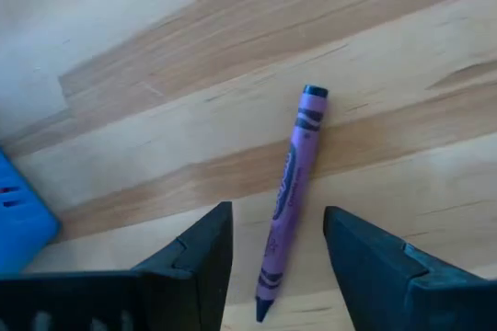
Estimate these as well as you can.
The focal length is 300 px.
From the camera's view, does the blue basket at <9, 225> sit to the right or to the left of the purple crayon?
Left
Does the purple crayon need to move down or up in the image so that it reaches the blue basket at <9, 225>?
Down
